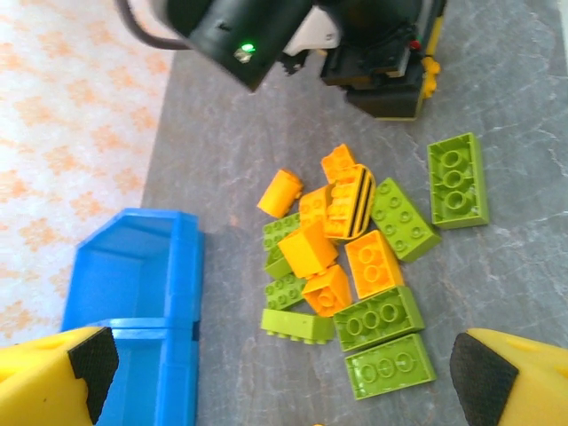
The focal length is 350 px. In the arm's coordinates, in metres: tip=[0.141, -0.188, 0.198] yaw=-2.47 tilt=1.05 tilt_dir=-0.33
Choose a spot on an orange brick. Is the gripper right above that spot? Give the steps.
Orange brick: at (374, 262)
Going straight down, the gripper lands at: (496, 344)
Gap right in the picture ≈ -0.071 m
Gap up in the picture ≈ 0.063 m
Picture right, in the arm's axes = (cos(yaw), sin(yaw)) = (cos(-2.47), sin(-2.47)) = (-0.783, -0.622)
Picture up, in the arm's axes = (-sin(yaw), cos(yaw)) = (0.622, -0.783)
Move = gap right * picture right + gap up * picture up = -0.071 * (-0.783, -0.622) + 0.063 * (0.622, -0.783) = (0.095, -0.005) m
Target = tip + move = (0.141, -0.188) + (0.095, -0.005) = (0.236, -0.193) m
Length of the move = sqrt(0.095^2 + (-0.005)^2) = 0.095 m
Lined up (within 0.02 m)? 0.095 >= 0.02, so no
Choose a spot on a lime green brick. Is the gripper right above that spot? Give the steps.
Lime green brick: at (411, 235)
Going straight down, the gripper lands at: (496, 344)
Gap right in the picture ≈ -0.036 m
Gap up in the picture ≈ 0.077 m
Picture right, in the arm's axes = (cos(yaw), sin(yaw)) = (cos(-2.47), sin(-2.47)) = (-0.783, -0.622)
Picture up, in the arm's axes = (-sin(yaw), cos(yaw)) = (0.622, -0.783)
Move = gap right * picture right + gap up * picture up = -0.036 * (-0.783, -0.622) + 0.077 * (0.622, -0.783) = (0.076, -0.038) m
Target = tip + move = (0.141, -0.188) + (0.076, -0.038) = (0.217, -0.226) m
Length of the move = sqrt(0.076^2 + (-0.038)^2) = 0.085 m
Lined up (within 0.02 m)? 0.085 >= 0.02, so no
